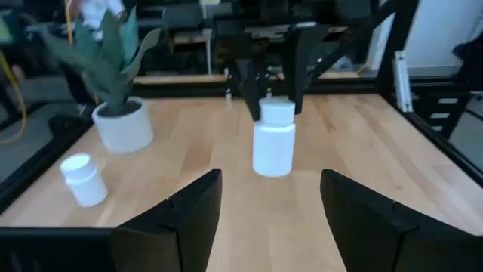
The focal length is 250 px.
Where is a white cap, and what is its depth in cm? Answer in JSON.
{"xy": [277, 106], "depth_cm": 22.1}
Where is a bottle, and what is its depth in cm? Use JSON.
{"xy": [274, 129], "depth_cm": 22.6}
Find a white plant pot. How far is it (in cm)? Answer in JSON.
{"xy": [126, 134], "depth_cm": 44.0}
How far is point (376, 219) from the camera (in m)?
0.07
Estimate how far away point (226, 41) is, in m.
0.21
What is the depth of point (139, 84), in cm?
71.8
